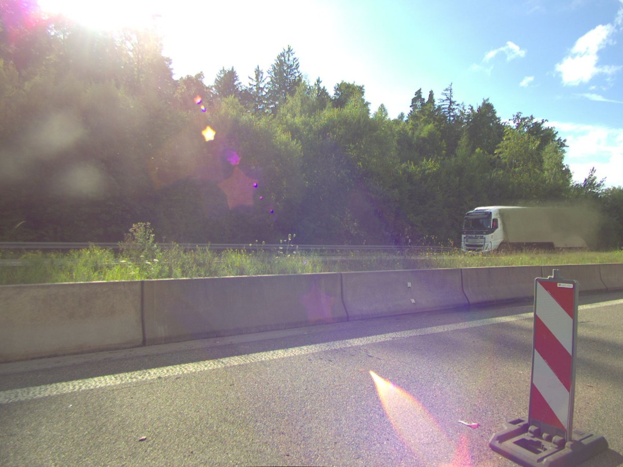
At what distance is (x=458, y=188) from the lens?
45.1 meters

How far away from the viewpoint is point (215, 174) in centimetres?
2820

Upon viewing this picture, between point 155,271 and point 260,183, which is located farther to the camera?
point 260,183

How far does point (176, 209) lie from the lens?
25774 mm

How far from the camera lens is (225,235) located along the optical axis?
2836 cm

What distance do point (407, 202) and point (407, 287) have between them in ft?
117

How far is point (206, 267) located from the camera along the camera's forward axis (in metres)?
6.16

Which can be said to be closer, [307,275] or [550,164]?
[307,275]

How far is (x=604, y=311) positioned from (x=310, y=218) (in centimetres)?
2777

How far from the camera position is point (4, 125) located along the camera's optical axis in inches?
788

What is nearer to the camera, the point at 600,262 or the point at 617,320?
the point at 617,320

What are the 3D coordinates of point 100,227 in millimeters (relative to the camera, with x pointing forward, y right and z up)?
(22801, -12958, 380)

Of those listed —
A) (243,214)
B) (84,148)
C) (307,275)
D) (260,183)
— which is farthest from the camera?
(260,183)

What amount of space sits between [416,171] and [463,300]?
3816 cm

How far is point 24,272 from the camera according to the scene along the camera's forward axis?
4752 millimetres

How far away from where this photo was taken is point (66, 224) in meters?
22.6

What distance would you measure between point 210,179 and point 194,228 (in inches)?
142

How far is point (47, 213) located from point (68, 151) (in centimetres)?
368

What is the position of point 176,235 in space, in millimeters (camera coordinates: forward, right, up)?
(26906, -9697, -123)

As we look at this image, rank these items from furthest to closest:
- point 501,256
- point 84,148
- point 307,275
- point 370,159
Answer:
point 370,159 → point 84,148 → point 501,256 → point 307,275

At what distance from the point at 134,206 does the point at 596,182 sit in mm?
75487

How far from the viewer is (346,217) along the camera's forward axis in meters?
36.0

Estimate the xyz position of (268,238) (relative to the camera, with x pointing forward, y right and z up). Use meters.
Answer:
(31.01, -3.54, -0.41)
